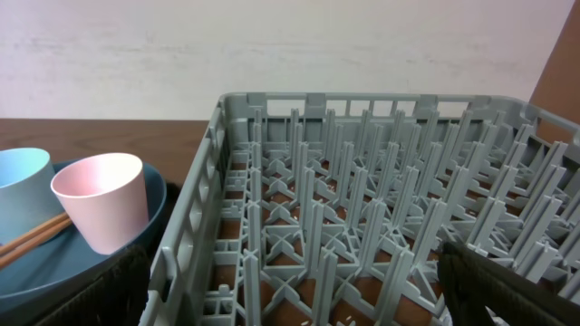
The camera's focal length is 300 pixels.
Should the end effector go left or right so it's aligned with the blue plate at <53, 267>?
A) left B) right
A

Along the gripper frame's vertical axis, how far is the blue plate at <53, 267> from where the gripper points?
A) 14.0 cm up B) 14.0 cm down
B

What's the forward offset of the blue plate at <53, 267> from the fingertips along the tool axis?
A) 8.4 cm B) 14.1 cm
B

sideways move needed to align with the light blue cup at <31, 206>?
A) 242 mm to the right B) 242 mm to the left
B

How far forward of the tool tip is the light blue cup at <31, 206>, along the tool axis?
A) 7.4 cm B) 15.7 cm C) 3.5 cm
B

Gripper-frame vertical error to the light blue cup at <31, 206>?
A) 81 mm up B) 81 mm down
B

